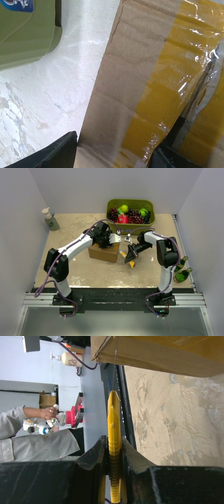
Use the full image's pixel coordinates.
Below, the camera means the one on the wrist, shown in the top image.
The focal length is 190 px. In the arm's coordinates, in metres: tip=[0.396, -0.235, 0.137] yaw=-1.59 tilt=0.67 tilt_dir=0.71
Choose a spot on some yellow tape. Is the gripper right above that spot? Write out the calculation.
Yellow tape: pixel (155, 99)
Where the gripper would land: (110, 136)
Gap right in the image ≈ 0.035 m
Gap up in the image ≈ 0.038 m
Image right, in the arm's axes = (cos(yaw), sin(yaw)) = (cos(-1.59), sin(-1.59)) = (-0.019, -1.000)
Image up, in the arm's axes = (-sin(yaw), cos(yaw)) = (1.000, -0.019)
Move = gap right * image right + gap up * image up = 0.035 * (-0.019, -1.000) + 0.038 * (1.000, -0.019) = (0.037, -0.036) m
Goal = tip + move = (0.396, -0.235) + (0.037, -0.036) = (0.433, -0.271) m
Length of the move = sqrt(0.037^2 + (-0.036)^2) = 0.052 m
Lined up (within 0.02 m)? 0.052 >= 0.02, so no
